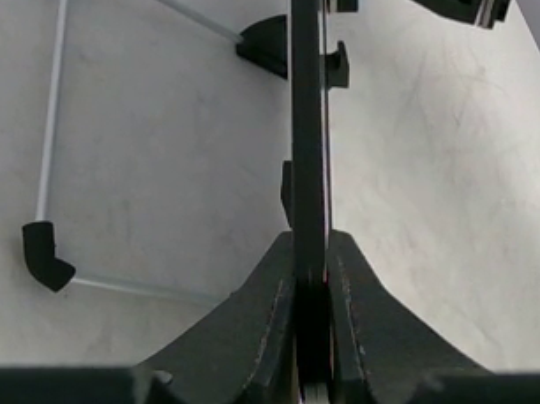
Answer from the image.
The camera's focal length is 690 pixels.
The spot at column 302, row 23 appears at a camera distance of 0.14 m.
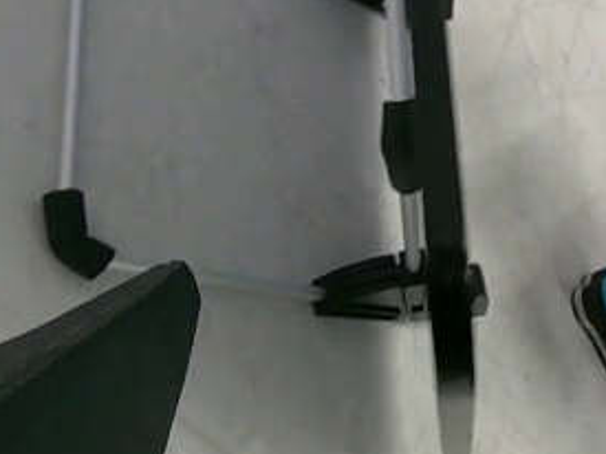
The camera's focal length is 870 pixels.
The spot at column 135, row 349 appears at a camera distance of 0.13 m.
